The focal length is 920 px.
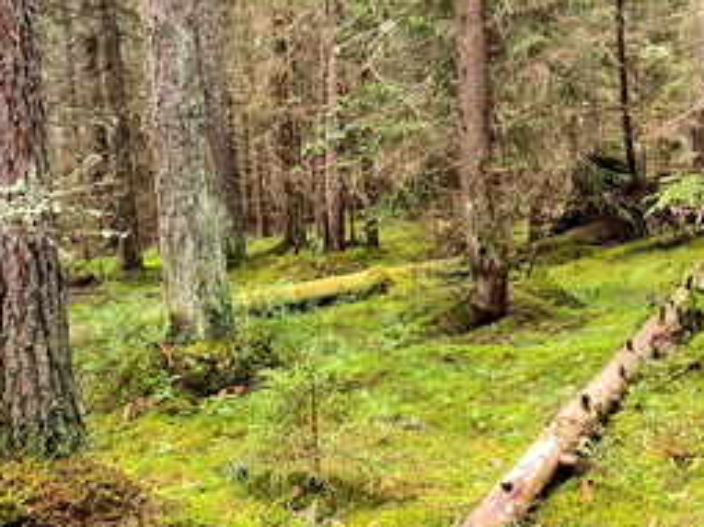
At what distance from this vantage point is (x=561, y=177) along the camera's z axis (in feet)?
40.5

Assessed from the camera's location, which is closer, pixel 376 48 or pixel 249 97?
pixel 376 48

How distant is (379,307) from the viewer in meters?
11.2

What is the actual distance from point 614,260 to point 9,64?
33.5ft

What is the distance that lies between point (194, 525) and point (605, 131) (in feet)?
32.5

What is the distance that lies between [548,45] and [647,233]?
178 inches

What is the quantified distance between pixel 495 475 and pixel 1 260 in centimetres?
332

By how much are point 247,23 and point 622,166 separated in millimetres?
6884

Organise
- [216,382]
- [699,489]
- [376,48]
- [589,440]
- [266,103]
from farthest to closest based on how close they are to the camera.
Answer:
[266,103]
[376,48]
[216,382]
[589,440]
[699,489]

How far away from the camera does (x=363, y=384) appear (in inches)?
324

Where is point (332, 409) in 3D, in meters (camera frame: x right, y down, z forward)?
(-0.17, 1.19, 7.50)

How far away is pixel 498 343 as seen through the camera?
9.14 meters

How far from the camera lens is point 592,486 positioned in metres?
5.41

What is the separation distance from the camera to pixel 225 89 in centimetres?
1623

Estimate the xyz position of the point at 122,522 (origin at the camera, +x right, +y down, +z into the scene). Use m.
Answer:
(-1.33, 1.49, 5.27)

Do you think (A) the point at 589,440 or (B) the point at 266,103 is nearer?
(A) the point at 589,440

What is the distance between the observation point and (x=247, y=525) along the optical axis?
5353 millimetres

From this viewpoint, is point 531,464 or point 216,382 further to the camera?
point 216,382

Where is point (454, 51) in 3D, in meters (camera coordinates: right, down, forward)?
(1.29, -2.72, 11.71)

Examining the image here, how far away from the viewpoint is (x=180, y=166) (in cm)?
852

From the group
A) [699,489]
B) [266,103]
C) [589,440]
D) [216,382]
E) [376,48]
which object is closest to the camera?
[699,489]

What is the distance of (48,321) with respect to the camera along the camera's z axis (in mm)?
5509

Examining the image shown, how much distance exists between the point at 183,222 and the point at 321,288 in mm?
3739
